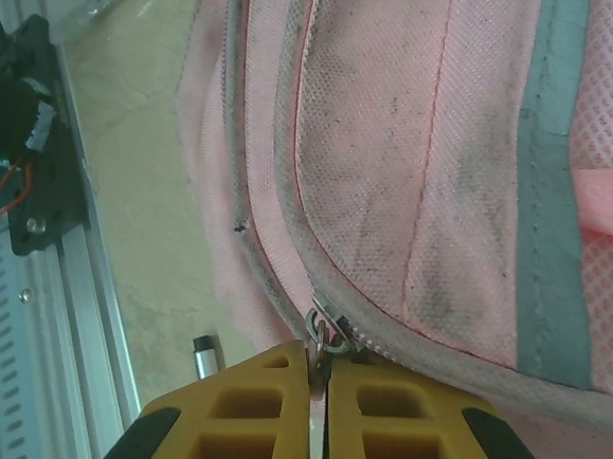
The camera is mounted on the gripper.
[request] lateral delta fingertips to the pen at (208, 356)
[reply] 5.9 centimetres to the left
[request] please estimate depth for the pen at (208, 356)
[reply] approx. 21.7 centimetres
